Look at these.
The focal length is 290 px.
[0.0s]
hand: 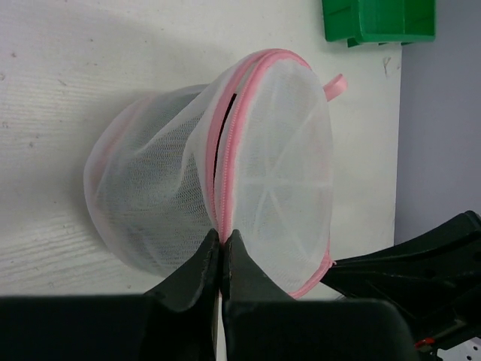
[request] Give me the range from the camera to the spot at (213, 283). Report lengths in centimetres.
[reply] 8.0 cm
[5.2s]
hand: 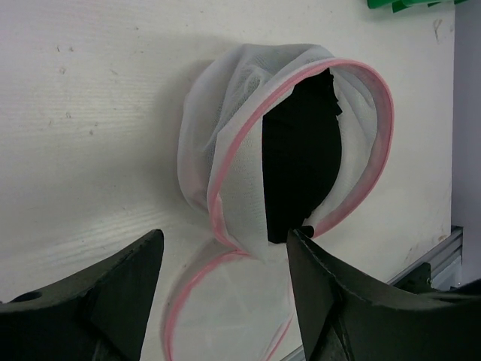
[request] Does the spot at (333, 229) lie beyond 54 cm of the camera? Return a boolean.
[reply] false
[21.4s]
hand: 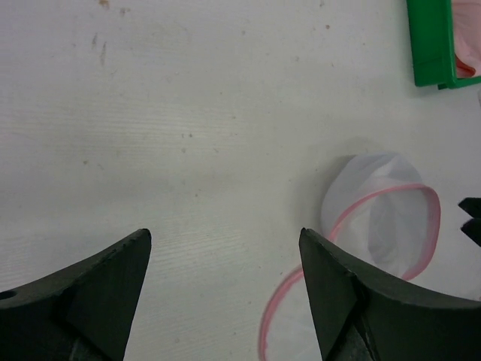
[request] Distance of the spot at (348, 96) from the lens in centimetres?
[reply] 39.3 cm
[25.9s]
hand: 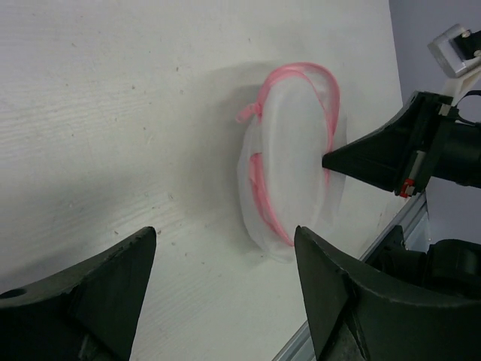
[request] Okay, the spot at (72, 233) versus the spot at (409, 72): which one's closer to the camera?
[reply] the spot at (72, 233)
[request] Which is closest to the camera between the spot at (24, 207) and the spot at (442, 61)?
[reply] the spot at (24, 207)
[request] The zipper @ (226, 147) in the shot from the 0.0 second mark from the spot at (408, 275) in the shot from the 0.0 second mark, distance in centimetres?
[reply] 17.7 cm
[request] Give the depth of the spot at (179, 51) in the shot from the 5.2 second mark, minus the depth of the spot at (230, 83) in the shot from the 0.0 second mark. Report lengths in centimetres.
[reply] 10.6 cm
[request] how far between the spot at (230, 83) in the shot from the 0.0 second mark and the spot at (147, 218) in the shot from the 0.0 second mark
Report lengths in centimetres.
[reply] 10.0 cm
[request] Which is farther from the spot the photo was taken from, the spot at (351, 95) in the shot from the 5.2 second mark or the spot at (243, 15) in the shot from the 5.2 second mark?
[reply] the spot at (243, 15) in the shot from the 5.2 second mark
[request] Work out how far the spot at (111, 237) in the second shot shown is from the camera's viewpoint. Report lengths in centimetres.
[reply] 22.9 cm
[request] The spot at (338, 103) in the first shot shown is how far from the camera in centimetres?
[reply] 48.5 cm
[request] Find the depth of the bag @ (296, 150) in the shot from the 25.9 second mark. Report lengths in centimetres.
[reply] 28.6 cm
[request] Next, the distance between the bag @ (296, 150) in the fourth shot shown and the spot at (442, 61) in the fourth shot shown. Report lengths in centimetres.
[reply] 15.2 cm
